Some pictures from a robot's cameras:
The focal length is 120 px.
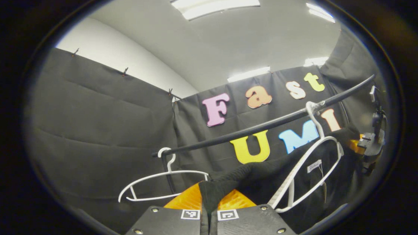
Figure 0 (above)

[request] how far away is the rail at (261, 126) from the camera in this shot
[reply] Roughly 267 millimetres.
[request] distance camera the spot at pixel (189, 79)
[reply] Roughly 2955 millimetres.
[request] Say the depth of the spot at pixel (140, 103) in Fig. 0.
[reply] Roughly 1033 millimetres.
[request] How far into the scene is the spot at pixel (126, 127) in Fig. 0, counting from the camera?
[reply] Roughly 787 millimetres.
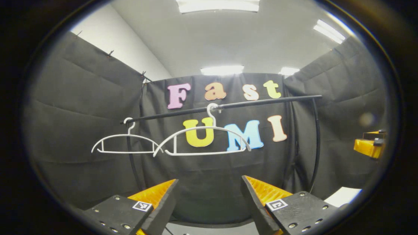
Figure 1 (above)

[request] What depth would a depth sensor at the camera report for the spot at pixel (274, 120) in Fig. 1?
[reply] Roughly 1120 millimetres.
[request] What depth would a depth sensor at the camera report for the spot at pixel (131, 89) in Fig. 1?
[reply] Roughly 1136 millimetres.
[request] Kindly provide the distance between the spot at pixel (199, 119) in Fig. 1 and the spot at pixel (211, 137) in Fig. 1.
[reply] Roughly 226 millimetres.
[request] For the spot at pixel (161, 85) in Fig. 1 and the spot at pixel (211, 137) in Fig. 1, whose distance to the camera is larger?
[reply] The spot at pixel (161, 85) in Fig. 1.
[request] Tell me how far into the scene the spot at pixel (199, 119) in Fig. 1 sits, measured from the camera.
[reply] Roughly 1151 millimetres.
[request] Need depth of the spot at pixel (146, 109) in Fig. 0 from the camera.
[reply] Roughly 1070 millimetres.
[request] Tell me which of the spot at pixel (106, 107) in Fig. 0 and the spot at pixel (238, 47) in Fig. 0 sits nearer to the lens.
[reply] The spot at pixel (106, 107) in Fig. 0.
